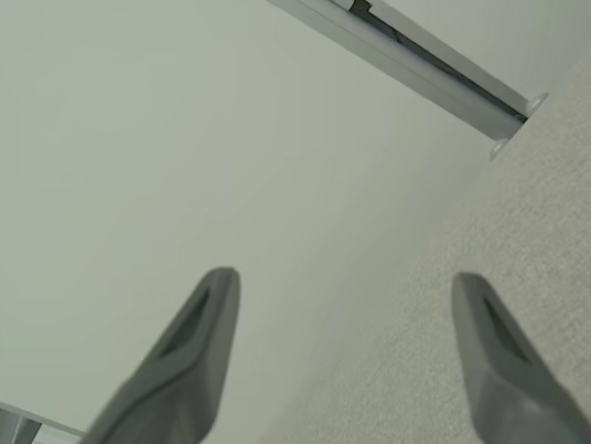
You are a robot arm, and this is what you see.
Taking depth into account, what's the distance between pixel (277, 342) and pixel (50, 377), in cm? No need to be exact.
They're about 47 centimetres apart.
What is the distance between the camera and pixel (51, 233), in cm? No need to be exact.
Around 86 centimetres.
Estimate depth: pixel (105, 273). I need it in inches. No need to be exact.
35 inches or so.
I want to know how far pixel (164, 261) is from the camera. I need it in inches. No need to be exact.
Its depth is about 34 inches.
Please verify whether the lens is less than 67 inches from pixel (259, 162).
yes
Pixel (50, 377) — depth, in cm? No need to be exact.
Estimated at 107 centimetres.
